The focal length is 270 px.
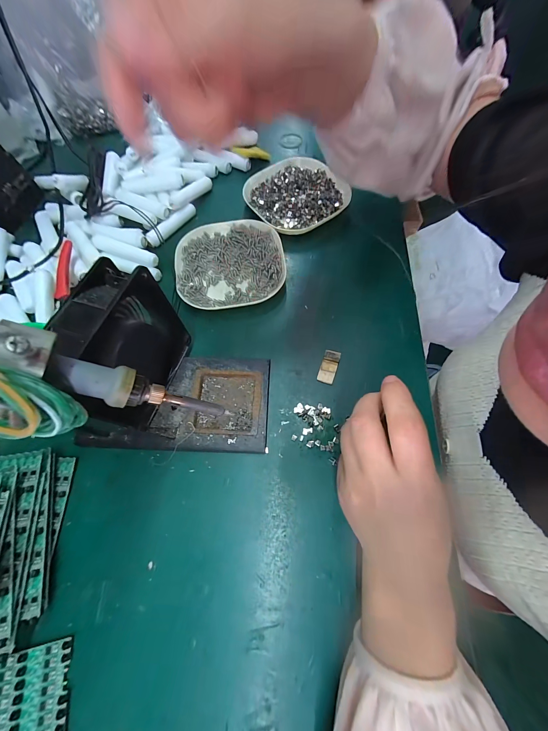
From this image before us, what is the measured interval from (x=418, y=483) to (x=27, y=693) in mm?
335

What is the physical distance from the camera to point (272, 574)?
0.234 metres

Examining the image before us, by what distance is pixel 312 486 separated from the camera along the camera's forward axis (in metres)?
0.261

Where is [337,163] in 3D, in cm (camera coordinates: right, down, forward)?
(5.8, -18.4, 24.2)

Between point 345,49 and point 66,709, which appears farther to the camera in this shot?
point 66,709

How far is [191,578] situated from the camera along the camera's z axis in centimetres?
23.4

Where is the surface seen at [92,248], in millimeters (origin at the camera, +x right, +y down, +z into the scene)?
(-247, -159, 360)

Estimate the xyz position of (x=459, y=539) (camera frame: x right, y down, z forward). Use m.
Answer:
(0.169, 0.158, 0.242)

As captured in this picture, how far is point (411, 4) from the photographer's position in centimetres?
18.4

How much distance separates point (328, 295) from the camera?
35.4 centimetres

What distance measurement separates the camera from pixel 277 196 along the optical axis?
0.405 m

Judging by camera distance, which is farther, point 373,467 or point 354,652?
point 354,652

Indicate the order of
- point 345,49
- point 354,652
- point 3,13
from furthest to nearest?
point 3,13 > point 354,652 > point 345,49

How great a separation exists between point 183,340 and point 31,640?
11.23 inches

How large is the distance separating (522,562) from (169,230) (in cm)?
52.1

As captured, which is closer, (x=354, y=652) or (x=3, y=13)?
(x=354, y=652)

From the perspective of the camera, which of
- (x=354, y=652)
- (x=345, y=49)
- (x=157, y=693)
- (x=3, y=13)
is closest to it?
(x=345, y=49)

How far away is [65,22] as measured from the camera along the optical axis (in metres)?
0.382

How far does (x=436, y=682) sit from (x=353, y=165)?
374 mm

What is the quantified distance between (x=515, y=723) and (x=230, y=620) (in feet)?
3.736

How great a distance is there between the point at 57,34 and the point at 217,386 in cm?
57.0

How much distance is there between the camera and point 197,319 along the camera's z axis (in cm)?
33.4

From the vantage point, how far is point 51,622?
0.740ft
